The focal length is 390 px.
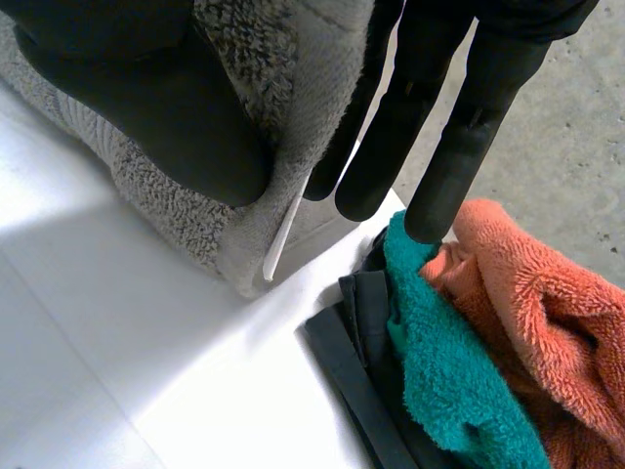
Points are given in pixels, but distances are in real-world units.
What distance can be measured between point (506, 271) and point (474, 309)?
0.108 ft

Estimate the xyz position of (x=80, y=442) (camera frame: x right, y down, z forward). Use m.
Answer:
(-0.075, 0.069, 0.126)

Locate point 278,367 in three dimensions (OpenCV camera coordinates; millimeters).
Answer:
(-17, 75, 211)

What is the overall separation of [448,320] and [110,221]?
0.585 feet

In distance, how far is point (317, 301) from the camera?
0.28m

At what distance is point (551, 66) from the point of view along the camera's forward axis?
19.95 inches

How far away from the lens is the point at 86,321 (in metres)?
0.15

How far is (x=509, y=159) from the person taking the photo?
55.7 centimetres

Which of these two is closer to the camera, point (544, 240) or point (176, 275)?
point (176, 275)

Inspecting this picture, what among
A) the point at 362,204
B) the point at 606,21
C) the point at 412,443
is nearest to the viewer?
the point at 362,204

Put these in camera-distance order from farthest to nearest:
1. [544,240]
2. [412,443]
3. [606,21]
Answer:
[544,240], [606,21], [412,443]

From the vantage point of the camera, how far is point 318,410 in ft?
0.71

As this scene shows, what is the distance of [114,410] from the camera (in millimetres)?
138

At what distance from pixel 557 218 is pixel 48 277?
62.0cm

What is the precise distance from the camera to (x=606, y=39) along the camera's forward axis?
479 mm

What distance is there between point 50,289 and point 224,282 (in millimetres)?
87

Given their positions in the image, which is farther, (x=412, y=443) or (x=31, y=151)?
(x=412, y=443)

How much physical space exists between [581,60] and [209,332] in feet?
1.88

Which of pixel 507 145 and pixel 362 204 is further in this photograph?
pixel 507 145

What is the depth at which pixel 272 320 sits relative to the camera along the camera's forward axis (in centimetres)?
22.9

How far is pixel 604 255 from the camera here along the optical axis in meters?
0.55

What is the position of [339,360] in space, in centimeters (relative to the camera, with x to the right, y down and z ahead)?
(1.7, 7.4, 22.2)

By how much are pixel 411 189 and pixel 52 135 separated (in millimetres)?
526
